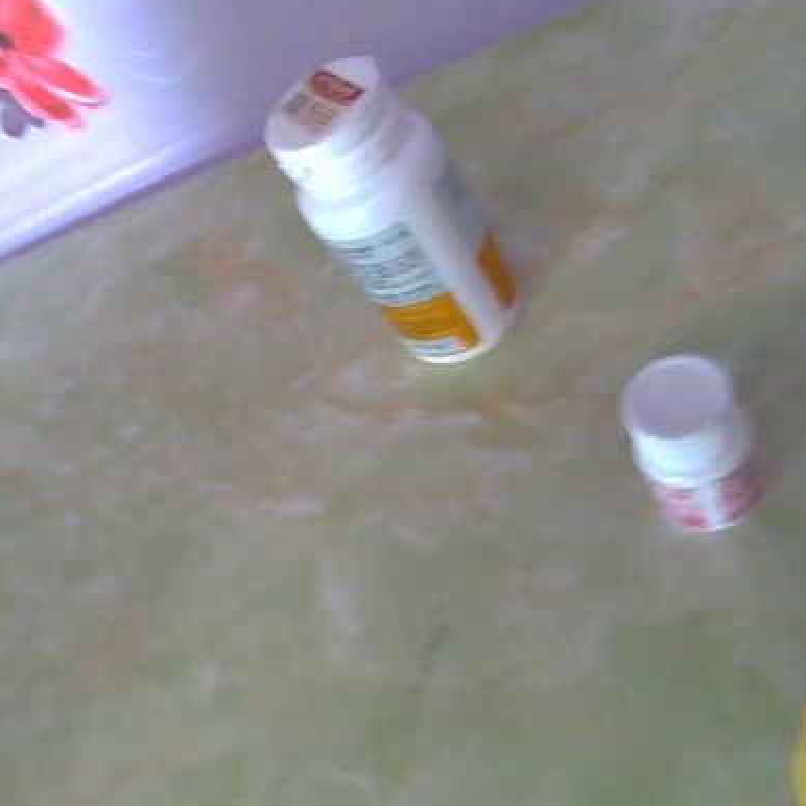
Query: Is the smaller bottle still farther away than 20 cm along the line the tool tip is pointing?
A: Yes
B: No
Result: B: No
